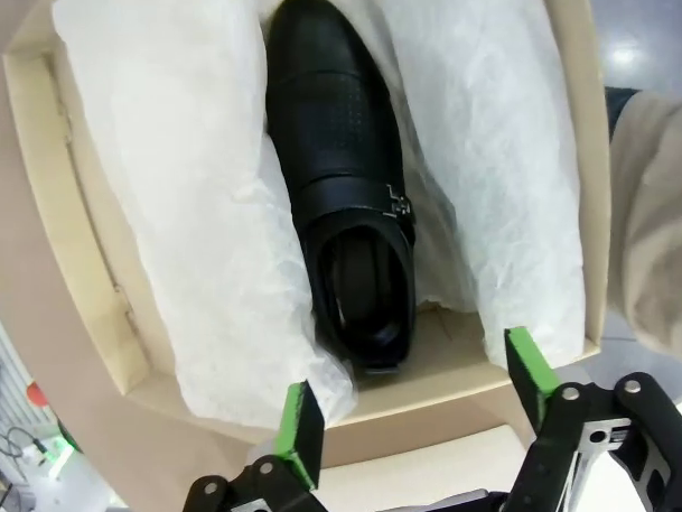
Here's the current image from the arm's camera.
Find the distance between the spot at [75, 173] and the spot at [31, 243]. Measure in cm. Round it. Around 11cm
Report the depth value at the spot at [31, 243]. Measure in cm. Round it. Around 33cm
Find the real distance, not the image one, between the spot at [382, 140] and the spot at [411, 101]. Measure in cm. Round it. Around 3cm
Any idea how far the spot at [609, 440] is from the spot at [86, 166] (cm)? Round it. Around 39cm
